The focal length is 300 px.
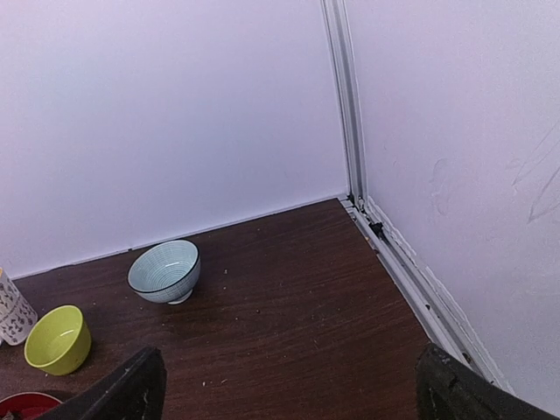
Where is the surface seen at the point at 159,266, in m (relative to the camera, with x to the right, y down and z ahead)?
(-0.191, 0.089, 0.421)

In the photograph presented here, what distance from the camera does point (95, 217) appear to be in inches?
20.94

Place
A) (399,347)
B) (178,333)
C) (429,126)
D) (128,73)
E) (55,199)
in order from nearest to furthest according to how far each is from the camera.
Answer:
(399,347), (429,126), (178,333), (128,73), (55,199)

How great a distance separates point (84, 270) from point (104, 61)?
1.346 feet

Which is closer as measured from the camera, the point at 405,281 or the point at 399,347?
the point at 399,347

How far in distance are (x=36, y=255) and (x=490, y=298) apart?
0.871 meters

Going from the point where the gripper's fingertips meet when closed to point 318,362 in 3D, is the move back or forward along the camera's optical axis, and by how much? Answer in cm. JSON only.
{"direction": "forward", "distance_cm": 19.0}

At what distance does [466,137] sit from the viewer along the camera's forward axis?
24.1 cm

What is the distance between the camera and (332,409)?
0.233m

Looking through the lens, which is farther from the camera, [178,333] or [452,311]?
[178,333]

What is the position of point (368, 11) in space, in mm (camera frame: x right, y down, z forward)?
(118, -275, 342)

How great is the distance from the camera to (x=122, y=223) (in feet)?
1.800

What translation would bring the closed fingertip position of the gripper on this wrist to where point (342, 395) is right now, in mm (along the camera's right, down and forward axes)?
(54, 127, 151)

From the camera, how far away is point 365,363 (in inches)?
10.58

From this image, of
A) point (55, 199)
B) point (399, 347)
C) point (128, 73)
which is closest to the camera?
point (399, 347)

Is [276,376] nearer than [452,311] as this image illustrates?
Yes

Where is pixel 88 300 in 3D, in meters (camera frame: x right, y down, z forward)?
(-0.344, 0.162, 0.426)

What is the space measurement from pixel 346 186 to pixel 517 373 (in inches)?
18.06

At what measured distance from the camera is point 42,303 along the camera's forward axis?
43.3cm

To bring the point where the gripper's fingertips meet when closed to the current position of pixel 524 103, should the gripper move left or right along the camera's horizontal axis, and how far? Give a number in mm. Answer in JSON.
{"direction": "right", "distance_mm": 175}

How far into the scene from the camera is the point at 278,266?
43.1 centimetres

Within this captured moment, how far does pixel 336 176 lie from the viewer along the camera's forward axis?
0.580 m

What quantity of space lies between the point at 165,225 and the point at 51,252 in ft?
1.057

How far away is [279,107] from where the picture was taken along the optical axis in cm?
50.2

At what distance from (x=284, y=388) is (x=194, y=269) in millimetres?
189

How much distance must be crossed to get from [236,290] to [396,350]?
0.748 ft

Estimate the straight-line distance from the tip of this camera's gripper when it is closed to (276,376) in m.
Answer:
0.221
